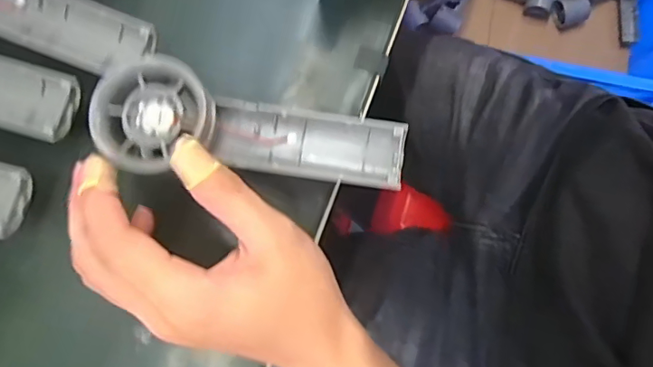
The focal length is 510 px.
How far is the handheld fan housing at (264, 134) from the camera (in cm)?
27.5
